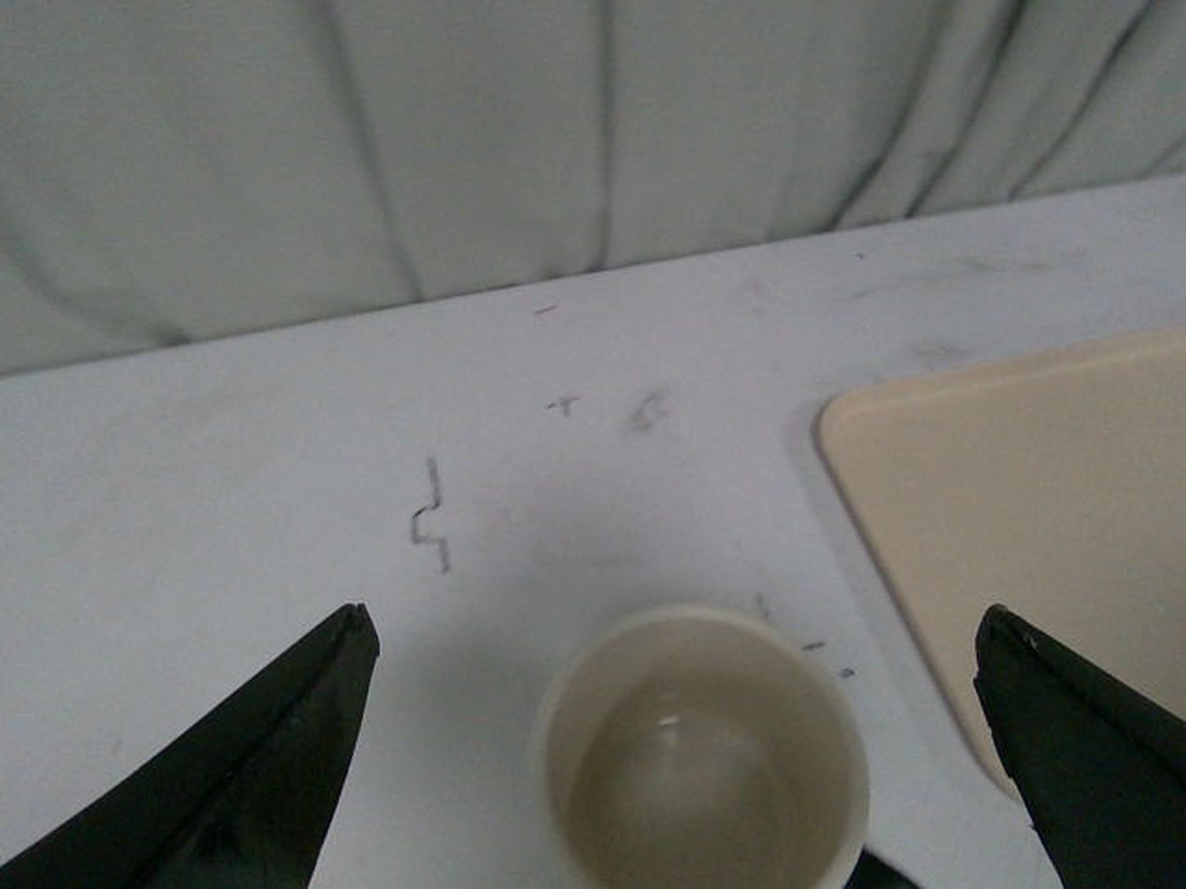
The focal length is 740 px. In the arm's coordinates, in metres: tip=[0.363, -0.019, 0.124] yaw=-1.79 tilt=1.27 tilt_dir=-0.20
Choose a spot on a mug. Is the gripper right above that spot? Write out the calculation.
Mug: at (703, 751)
Spot straight below the gripper: below the image
Gap right in the image ≈ 0.026 m
Gap up in the image ≈ 0.059 m
Image right, in the arm's axes = (cos(yaw), sin(yaw)) = (cos(-1.79), sin(-1.79)) = (-0.217, -0.976)
Image up, in the arm's axes = (-sin(yaw), cos(yaw)) = (0.976, -0.217)
Move = gap right · image right + gap up · image up = 0.026 · (-0.217, -0.976) + 0.059 · (0.976, -0.217) = (0.052, -0.038) m
New position = tip + move = (0.363, -0.019) + (0.052, -0.038) = (0.415, -0.057) m
Length of the move = √(0.052² + (-0.038)²) = 0.064 m
Lined up (within 0.02 m)? 0.064 ≥ 0.02, so no
